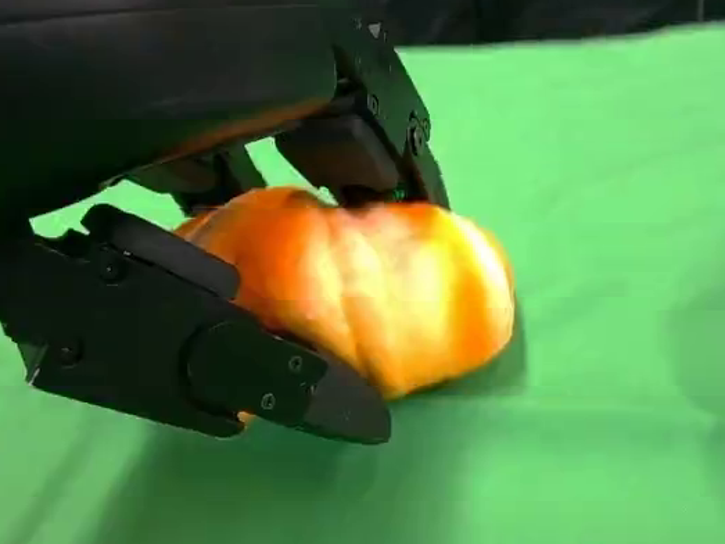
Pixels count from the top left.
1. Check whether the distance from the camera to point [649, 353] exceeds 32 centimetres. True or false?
False
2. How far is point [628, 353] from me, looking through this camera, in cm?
It's about 15.5 centimetres away.
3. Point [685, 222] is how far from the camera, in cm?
20.2 centimetres.
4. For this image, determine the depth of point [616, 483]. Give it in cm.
Approximately 12.5 centimetres.
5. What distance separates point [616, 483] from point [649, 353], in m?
approx 0.045 metres
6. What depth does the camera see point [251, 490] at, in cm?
Depth: 13.7 centimetres.
